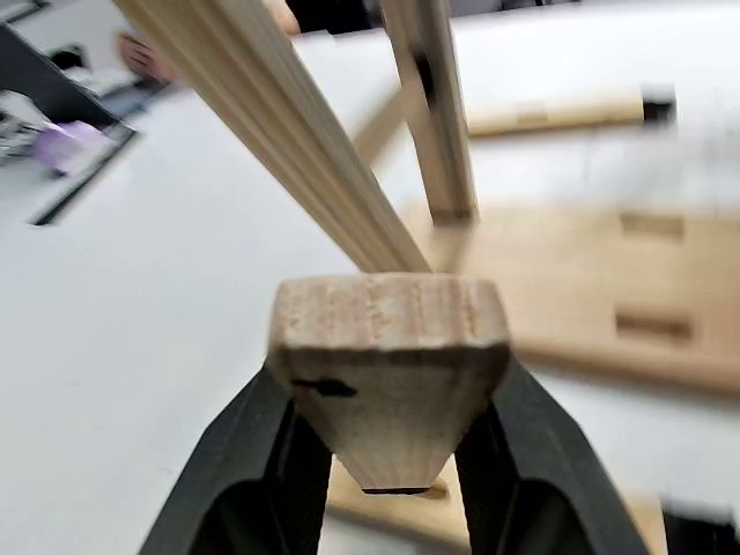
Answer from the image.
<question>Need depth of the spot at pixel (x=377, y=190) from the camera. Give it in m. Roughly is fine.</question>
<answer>The camera is 0.15m from the spot at pixel (x=377, y=190).</answer>
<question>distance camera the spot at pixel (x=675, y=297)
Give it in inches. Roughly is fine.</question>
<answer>8in, roughly.</answer>
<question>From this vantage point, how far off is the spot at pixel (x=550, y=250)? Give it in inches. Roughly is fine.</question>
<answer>10in, roughly.</answer>
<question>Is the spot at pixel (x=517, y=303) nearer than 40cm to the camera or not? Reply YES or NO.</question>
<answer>YES.</answer>
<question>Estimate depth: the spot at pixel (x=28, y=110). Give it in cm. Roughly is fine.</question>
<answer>59cm, roughly.</answer>
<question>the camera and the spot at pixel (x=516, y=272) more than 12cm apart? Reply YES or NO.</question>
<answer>YES.</answer>
